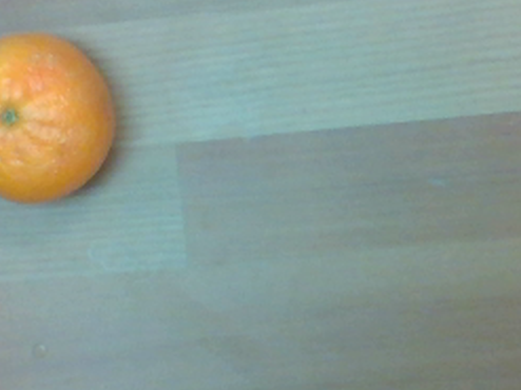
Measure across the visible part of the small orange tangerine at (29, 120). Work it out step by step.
Real size: about 5.6 cm
Endpoints: (29, 34), (29, 203)
Size in the image = 203 - 34 = 169 px
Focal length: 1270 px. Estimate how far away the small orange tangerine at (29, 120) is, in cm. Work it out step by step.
Distance = focal length * real size / size in the image = 1270 * 5.6 / 169 = 42.1 cm
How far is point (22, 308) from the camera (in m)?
0.447
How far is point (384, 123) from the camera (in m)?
0.446
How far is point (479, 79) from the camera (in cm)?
44.5
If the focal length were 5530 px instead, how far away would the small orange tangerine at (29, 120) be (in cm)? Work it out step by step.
Distance = focal length * real size / size in the image = 5530 * 5.6 / 169 = 183.2 cm
